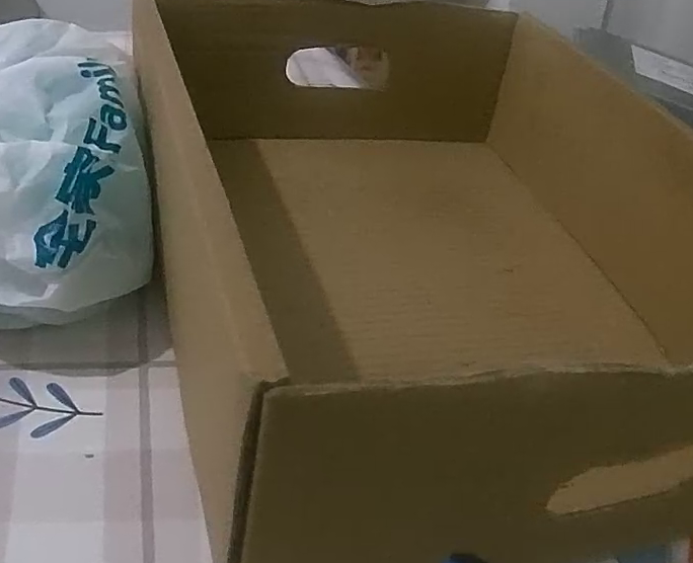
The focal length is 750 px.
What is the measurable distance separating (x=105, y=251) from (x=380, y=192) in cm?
22.6

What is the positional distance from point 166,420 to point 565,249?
29.8cm

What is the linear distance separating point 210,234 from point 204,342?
4.0 cm

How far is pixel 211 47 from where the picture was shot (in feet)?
1.631

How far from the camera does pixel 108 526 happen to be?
269 mm

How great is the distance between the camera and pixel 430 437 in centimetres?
21.9

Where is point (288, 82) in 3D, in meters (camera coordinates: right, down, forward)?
(-0.037, -0.143, 0.530)

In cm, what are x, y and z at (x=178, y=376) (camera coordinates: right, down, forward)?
(-7.7, 4.3, 34.1)

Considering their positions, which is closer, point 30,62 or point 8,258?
point 8,258

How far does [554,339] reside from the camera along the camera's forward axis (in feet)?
1.368

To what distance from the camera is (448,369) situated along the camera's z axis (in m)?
0.384

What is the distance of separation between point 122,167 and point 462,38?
0.993ft

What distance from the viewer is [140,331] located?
0.362 m

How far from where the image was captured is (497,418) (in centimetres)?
22.2

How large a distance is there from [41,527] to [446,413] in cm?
16.2

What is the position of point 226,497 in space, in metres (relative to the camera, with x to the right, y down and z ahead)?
(-0.037, 0.067, 0.228)

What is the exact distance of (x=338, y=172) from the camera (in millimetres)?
526

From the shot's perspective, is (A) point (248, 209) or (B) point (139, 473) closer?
(B) point (139, 473)

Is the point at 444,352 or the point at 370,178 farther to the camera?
the point at 370,178

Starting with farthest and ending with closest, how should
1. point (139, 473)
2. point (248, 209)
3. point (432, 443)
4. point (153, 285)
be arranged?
point (248, 209) → point (153, 285) → point (139, 473) → point (432, 443)

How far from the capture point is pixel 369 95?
1.817 ft

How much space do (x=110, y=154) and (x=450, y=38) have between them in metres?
0.299

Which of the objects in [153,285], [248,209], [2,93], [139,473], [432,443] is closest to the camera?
[432,443]
